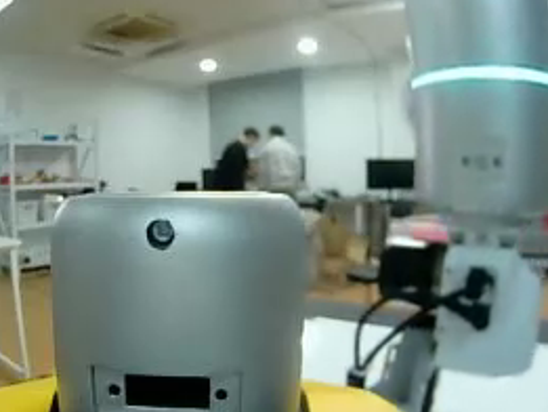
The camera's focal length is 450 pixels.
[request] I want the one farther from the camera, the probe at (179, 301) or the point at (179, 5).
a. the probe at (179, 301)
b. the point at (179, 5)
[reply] b.
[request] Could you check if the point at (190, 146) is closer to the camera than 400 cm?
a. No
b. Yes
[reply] a.
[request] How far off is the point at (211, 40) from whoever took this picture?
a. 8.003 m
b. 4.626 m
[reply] b.
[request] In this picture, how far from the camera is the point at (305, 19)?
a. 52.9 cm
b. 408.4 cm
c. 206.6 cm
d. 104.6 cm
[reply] b.
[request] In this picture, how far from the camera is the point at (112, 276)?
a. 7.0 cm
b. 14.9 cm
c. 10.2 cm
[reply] a.
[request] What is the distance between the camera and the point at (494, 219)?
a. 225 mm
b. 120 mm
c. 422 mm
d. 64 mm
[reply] a.
